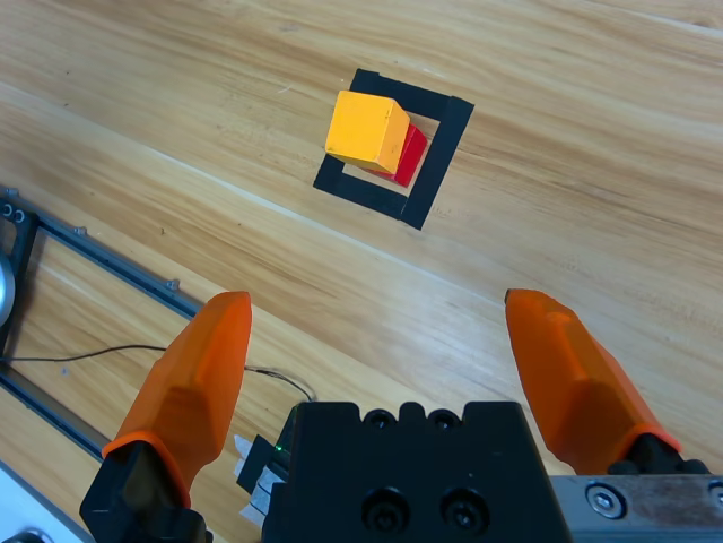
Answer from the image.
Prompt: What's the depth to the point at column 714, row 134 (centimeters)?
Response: Maybe 28.2 cm.

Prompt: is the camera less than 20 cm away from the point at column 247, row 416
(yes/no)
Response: No

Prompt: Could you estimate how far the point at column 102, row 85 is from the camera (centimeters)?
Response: 45.7 cm, roughly.

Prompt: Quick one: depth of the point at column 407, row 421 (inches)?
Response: Close to 3.2 in.

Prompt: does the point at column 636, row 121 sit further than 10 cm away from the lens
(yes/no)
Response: Yes

